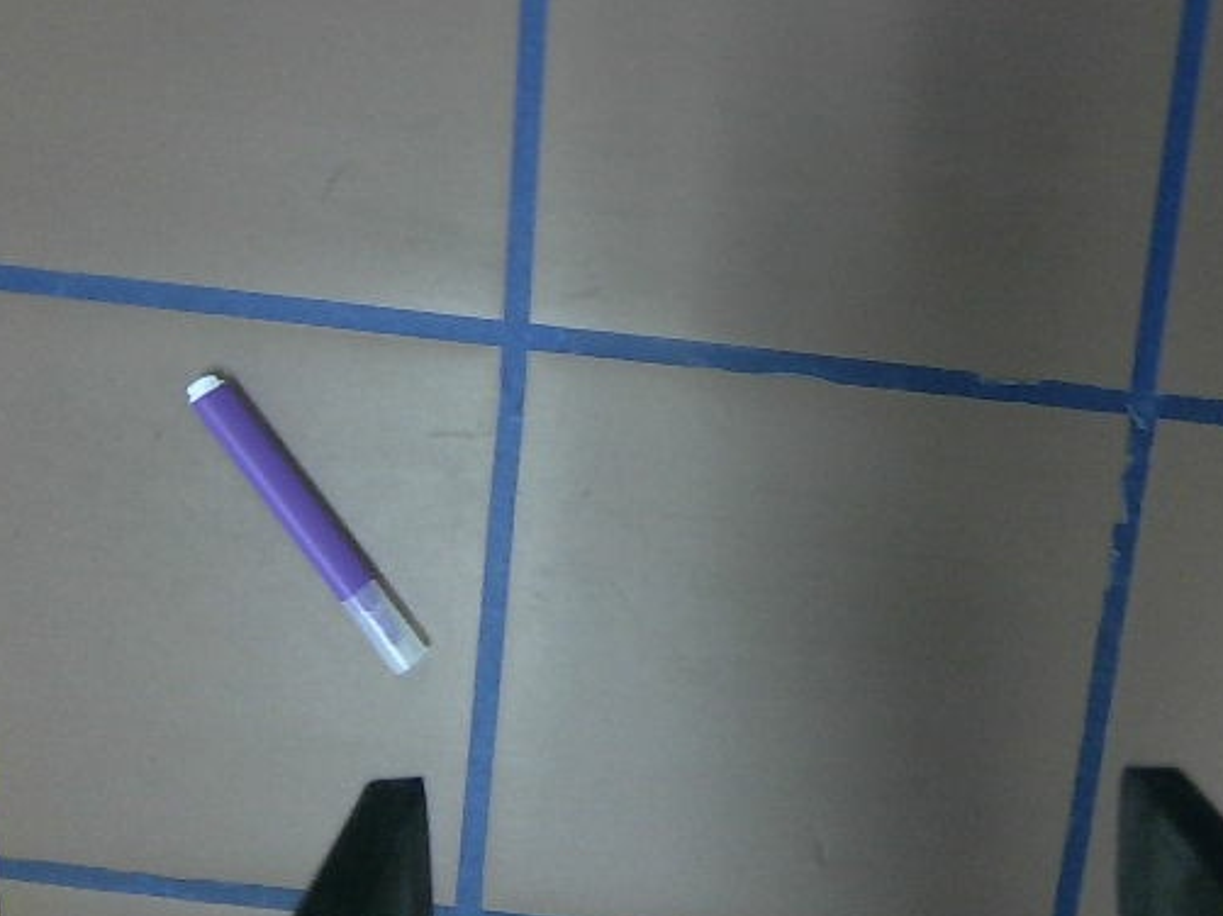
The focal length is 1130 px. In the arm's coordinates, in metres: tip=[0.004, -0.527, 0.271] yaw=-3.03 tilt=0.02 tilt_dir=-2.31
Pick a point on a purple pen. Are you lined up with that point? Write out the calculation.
Purple pen: pixel (230, 417)
Where the gripper would land: (705, 470)
Error right in the picture ≈ -0.177 m
Error up in the picture ≈ 0.025 m
Picture right, in the arm's axes = (cos(yaw), sin(yaw)) = (cos(-3.03), sin(-3.03)) = (-0.994, -0.111)
Picture up, in the arm's axes = (-sin(yaw), cos(yaw)) = (0.111, -0.994)
Move = error right × picture right + error up × picture up = -0.177 × (-0.994, -0.111) + 0.025 × (0.111, -0.994) = (0.179, -0.005) m
Goal = tip + move = (0.004, -0.527) + (0.179, -0.005) = (0.183, -0.532) m
Length of the move = √(0.179² + (-0.005)²) = 0.179 m
Lined up (within 0.02 m)? 0.179 ≥ 0.02, so no
